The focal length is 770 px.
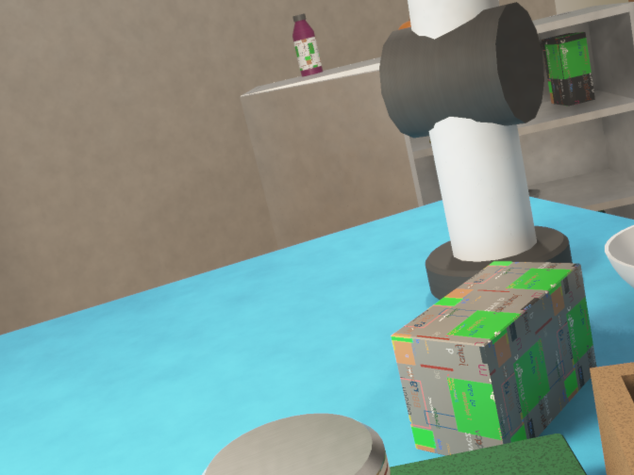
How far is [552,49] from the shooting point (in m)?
1.756

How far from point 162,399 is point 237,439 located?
1.164 ft

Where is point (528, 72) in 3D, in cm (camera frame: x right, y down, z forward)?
(18.3, -14.3, 66.8)

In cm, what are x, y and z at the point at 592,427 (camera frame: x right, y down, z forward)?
(16.6, 11.4, 46.5)

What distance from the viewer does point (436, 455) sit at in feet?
1.557

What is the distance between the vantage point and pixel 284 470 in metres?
0.286

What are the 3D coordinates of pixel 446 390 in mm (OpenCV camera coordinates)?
(76, 90, 452)

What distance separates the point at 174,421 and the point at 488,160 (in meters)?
0.343

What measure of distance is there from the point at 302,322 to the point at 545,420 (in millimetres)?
321

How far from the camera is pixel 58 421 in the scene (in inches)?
25.94

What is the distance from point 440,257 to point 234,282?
1.006ft

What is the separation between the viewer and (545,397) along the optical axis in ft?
1.557

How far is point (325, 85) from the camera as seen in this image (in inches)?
57.17

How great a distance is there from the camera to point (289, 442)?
12.02 inches

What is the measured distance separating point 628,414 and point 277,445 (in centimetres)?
15.3

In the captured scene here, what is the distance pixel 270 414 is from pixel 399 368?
149 mm

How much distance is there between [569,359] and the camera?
49.8 centimetres

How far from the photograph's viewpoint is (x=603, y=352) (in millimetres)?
552
